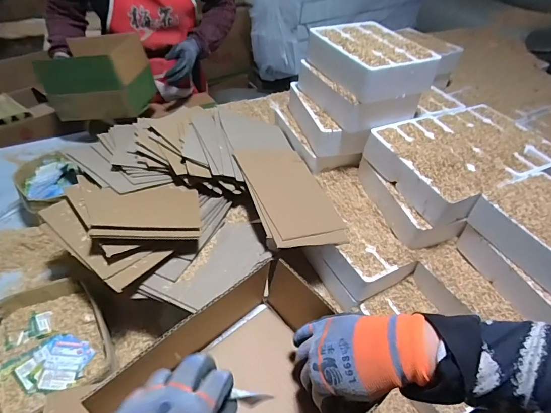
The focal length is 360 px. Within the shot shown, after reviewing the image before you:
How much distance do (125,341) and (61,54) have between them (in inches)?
37.28

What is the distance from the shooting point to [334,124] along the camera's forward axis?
788mm

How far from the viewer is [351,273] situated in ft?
2.348

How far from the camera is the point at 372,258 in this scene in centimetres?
72.3

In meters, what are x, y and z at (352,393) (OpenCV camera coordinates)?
(0.074, 0.180, 0.349)

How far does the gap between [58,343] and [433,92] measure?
0.998 m

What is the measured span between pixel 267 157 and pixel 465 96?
0.898 metres

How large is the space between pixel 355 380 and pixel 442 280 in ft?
1.408

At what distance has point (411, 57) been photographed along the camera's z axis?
2.350 ft

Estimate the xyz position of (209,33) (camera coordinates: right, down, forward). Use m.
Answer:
(-0.219, -0.573, 1.203)

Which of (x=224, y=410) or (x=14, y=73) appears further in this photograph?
(x=14, y=73)

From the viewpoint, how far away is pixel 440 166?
27.46 inches

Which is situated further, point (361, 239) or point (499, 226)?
point (361, 239)

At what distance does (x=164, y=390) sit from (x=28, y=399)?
46.1 cm

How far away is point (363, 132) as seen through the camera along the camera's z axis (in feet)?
2.567

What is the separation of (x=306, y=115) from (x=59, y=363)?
2.267 feet

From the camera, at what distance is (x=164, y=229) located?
2.092ft

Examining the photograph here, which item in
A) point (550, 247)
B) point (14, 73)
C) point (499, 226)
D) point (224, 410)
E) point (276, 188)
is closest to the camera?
point (224, 410)

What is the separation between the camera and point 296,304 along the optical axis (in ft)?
1.561

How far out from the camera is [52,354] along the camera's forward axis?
24.75 inches

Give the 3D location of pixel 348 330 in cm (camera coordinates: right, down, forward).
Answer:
(7.6, 12.8, 37.5)

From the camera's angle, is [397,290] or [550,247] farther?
[397,290]

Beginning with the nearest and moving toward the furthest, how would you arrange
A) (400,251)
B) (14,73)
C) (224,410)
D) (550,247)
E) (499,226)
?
1. (224,410)
2. (550,247)
3. (499,226)
4. (400,251)
5. (14,73)
